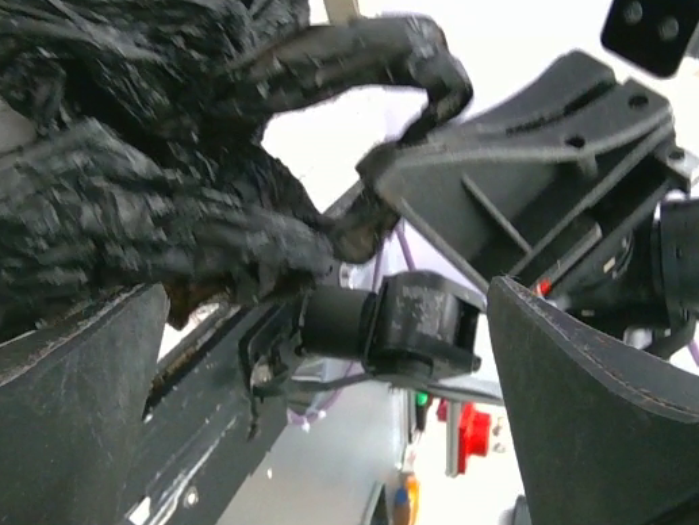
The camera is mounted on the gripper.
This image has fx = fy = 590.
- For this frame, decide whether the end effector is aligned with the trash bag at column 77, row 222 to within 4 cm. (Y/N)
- N
